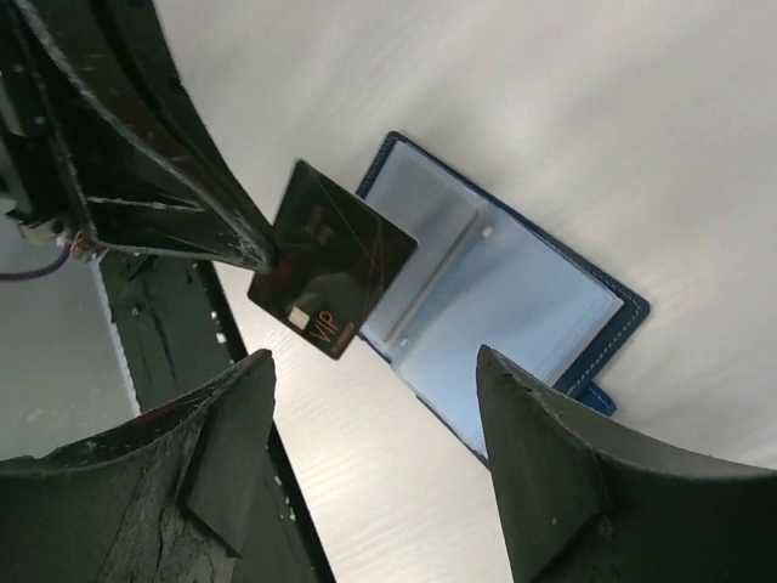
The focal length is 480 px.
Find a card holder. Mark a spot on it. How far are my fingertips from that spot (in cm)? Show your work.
Where the fingertips would meet: pixel (376, 360), depth ≈ 14.9 cm
Card holder: pixel (510, 292), depth ≈ 21.8 cm
Forward = object depth - fingertip depth = 21.8 - 14.9 = 6.9 cm
Right of the fingertips ≈ 6.0 cm
Down from the fingertips ≈ -2.2 cm
Straight-line distance = √(forward² + right² + down²) = √(6.9² + 6.0² + (-2.2)²) = 9.4 cm
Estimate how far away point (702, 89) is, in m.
0.18
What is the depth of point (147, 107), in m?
0.18
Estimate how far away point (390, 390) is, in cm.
25.9
